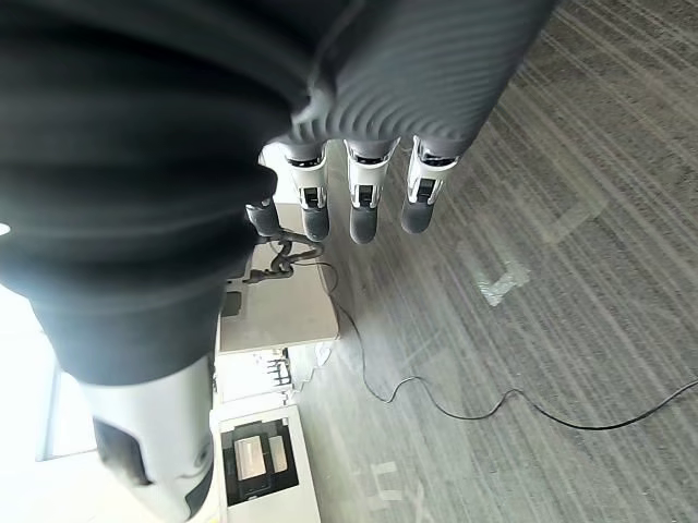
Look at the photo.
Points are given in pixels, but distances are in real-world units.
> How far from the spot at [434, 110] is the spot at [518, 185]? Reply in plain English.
The estimated distance from the spot at [434, 110] to the spot at [518, 185] is 81.8 cm.
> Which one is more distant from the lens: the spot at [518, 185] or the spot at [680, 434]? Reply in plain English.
Checking the spot at [518, 185] against the spot at [680, 434], the farther from the camera turns out to be the spot at [518, 185].
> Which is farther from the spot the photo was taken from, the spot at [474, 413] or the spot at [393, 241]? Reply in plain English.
Ranking the spot at [474, 413] and the spot at [393, 241] by depth, the farther comes out as the spot at [393, 241].
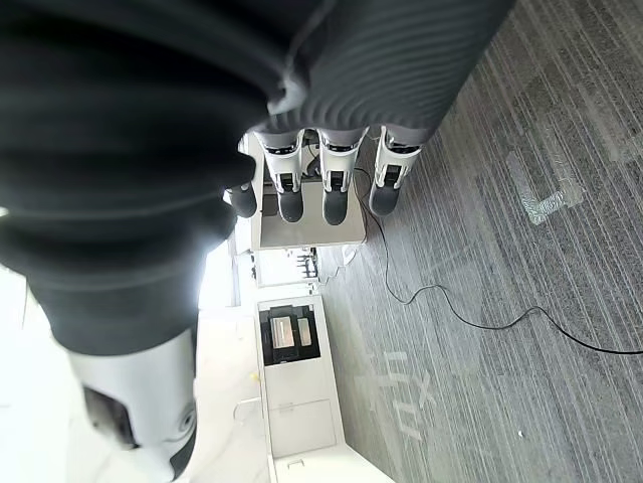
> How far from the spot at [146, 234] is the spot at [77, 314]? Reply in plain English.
The estimated distance from the spot at [146, 234] to the spot at [77, 314] is 2.2 cm.
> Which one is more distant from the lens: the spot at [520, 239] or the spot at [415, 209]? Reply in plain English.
Checking the spot at [520, 239] against the spot at [415, 209], the farther from the camera turns out to be the spot at [415, 209].
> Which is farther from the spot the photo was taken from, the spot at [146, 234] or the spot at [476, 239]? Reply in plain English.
Ranking the spot at [146, 234] and the spot at [476, 239] by depth, the farther comes out as the spot at [476, 239].
